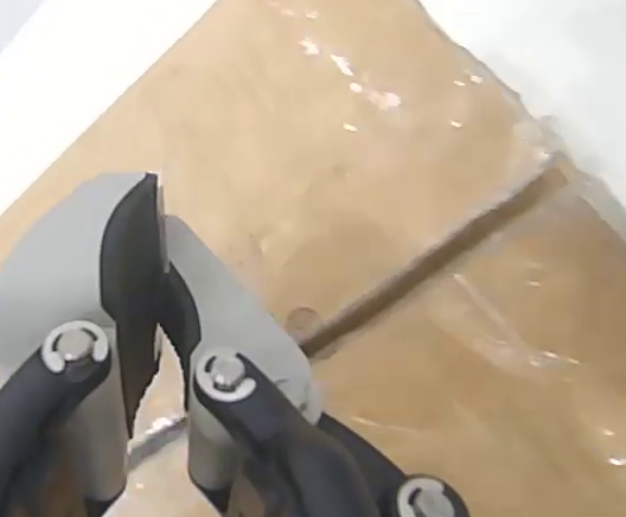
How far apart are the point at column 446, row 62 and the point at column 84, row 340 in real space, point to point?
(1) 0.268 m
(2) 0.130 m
2
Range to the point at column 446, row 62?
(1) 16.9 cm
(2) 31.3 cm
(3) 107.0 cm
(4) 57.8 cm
1
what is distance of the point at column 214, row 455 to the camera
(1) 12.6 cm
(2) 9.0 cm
2
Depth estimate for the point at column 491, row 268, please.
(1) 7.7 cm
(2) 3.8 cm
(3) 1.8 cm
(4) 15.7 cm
4
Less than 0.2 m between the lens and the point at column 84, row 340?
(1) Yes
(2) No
1
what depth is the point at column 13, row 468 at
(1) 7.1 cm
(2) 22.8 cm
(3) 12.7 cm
1
